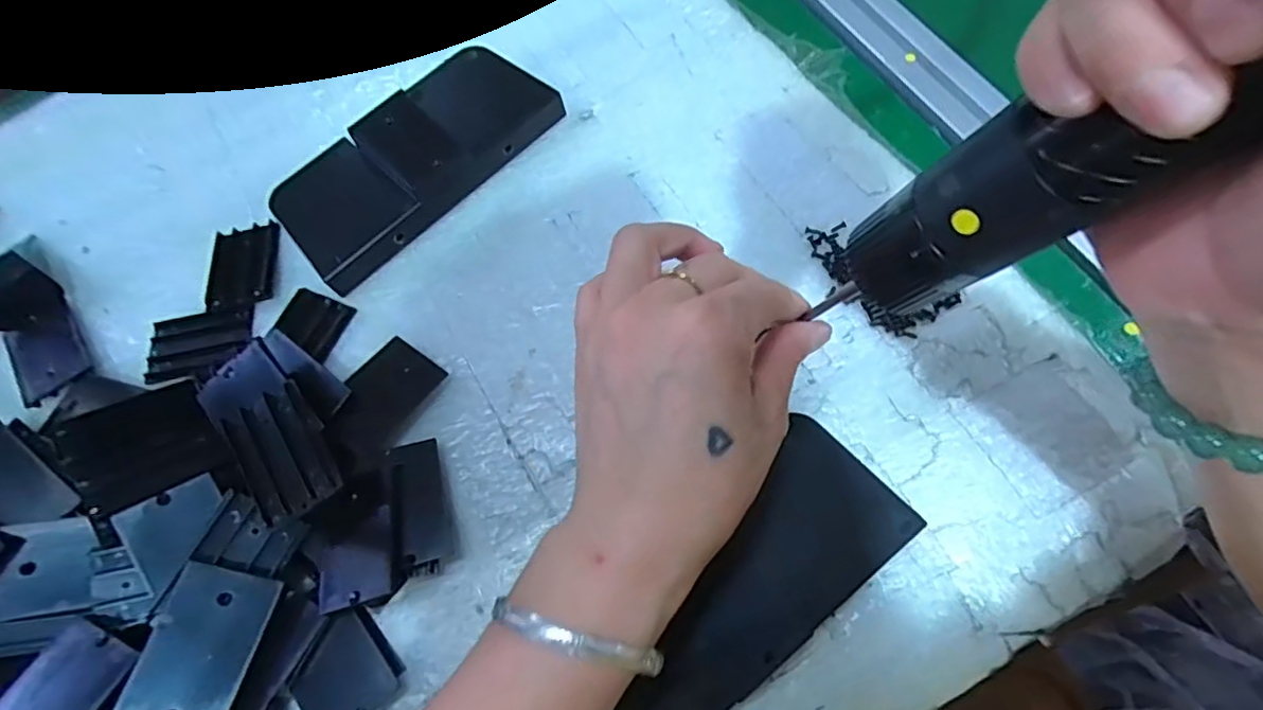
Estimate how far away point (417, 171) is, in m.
0.333
